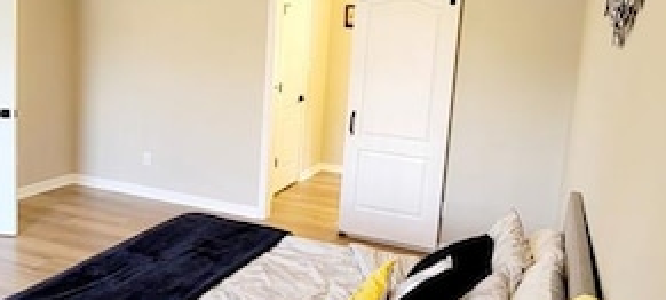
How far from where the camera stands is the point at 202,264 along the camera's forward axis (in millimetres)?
2780

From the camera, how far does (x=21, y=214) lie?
490 centimetres

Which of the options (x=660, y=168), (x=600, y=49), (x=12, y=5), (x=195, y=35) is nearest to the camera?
(x=660, y=168)

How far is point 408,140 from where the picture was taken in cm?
476

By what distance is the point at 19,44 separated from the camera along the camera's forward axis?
496 cm

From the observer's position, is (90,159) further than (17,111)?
Yes

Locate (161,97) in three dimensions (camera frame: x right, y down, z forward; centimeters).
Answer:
(-147, -46, 537)

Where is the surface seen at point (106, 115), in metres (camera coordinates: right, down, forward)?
(-2.02, -0.31, 5.59)

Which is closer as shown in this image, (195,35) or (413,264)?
(413,264)

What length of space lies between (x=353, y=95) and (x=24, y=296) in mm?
2956

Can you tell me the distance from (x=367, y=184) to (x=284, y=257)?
204cm

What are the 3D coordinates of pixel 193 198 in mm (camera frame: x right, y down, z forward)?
(-1204, 403, 5467)

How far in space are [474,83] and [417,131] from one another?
546mm

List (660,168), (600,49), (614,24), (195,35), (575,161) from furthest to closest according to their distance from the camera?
(195,35) → (575,161) → (600,49) → (614,24) → (660,168)

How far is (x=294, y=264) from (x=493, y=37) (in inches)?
93.6

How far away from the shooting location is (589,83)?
314cm

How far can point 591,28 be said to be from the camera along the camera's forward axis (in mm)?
3467

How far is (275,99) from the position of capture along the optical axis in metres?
5.29

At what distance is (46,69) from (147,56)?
2.78 ft

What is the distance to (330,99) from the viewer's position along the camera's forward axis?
22.2 ft

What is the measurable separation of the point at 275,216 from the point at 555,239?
312 cm

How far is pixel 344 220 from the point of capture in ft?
16.6

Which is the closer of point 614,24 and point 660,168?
point 660,168
